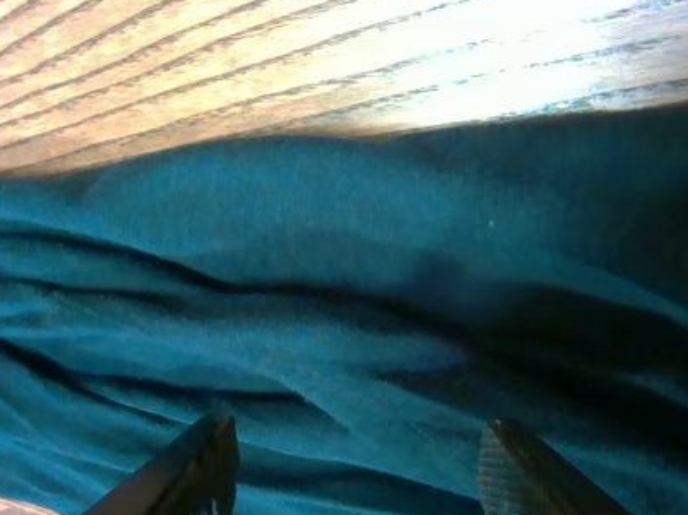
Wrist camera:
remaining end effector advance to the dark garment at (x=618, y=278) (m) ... 0.040
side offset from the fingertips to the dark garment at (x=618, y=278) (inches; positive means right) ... 2.3
